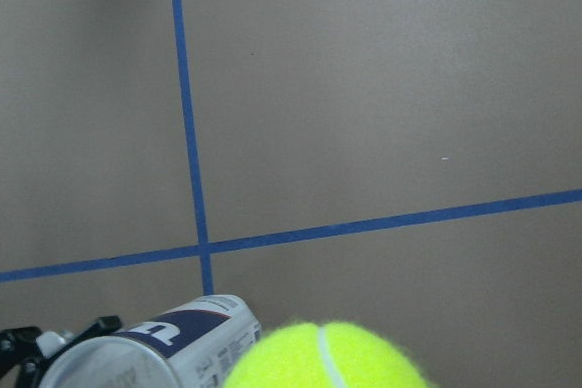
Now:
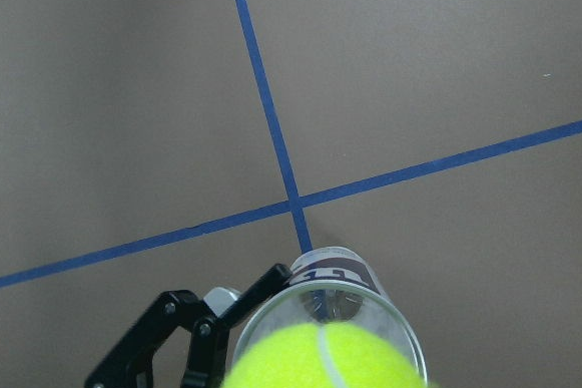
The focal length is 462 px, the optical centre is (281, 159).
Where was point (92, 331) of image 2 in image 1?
hidden
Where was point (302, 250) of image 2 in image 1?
[203, 292]
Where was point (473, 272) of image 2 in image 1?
hidden
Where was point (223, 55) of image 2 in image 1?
[160, 101]
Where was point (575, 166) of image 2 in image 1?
[457, 247]
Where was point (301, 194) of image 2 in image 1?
[210, 240]
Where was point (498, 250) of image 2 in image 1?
[377, 316]
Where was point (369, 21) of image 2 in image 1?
[293, 86]
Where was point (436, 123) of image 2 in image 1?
[339, 190]
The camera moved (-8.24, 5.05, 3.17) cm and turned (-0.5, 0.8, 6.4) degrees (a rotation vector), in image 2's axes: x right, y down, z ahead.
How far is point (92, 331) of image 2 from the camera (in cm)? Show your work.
In image 1: hidden, so can't triangulate
Depth by eye ≈ 42.3 cm
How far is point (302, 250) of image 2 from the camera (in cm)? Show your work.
In image 1: (203, 292)
Lens distortion: small
Corrected for the turn = (203, 292) rotated by (0.5, -0.8, -6.4) degrees = (212, 296)
Parallax in x = 212 - 302 = -90 px
Pixels from centre = 212 - 281 = -69 px
Depth = (focal length × move right - pixels from centre × move ahead) / parallax = (462 × (-8.24) - (-69) × 3.17) / (-90) = (-3806.88 - (-218.73)) / (-90) = -3588.15 / (-90) = 39.9 cm
